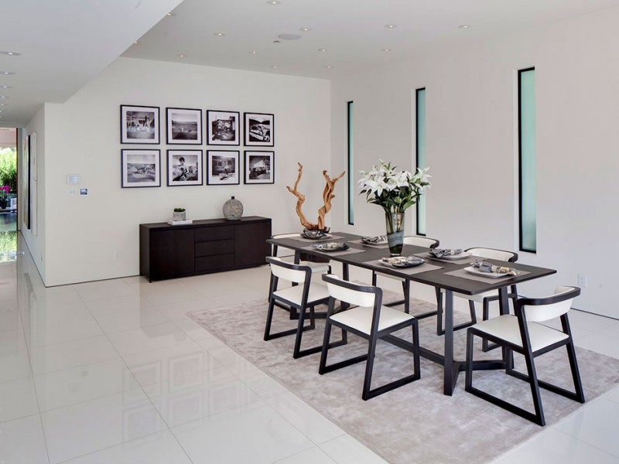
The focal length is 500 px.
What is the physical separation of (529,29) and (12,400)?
20.2 ft

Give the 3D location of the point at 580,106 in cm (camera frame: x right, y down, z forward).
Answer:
(288, -133, 525)

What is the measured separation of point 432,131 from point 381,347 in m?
3.76

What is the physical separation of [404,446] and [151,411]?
5.25ft

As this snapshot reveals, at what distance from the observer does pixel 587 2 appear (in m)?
4.80

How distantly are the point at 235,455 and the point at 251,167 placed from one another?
5976mm

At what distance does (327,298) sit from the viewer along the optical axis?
14.0ft

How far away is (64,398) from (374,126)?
6031 mm

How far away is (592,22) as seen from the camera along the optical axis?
511 centimetres

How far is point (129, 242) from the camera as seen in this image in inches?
283

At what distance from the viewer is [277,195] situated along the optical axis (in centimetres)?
854

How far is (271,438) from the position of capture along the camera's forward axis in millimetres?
2848

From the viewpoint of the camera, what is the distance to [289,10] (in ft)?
16.2

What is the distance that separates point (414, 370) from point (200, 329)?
2.14 metres

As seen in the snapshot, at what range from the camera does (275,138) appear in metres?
8.38

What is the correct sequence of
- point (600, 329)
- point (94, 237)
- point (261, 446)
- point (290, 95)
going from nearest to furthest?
point (261, 446) → point (600, 329) → point (94, 237) → point (290, 95)

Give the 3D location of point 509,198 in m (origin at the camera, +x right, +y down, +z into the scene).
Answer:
(2.41, -0.41, 5.97)

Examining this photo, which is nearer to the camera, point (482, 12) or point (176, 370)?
point (176, 370)

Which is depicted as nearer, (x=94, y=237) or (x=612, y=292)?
(x=612, y=292)

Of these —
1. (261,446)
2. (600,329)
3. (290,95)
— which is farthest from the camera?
(290,95)

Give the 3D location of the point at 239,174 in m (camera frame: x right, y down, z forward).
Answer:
(-1.14, -0.94, 8.05)

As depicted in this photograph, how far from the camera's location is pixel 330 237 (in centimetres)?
525

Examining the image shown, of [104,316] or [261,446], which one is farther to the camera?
[104,316]
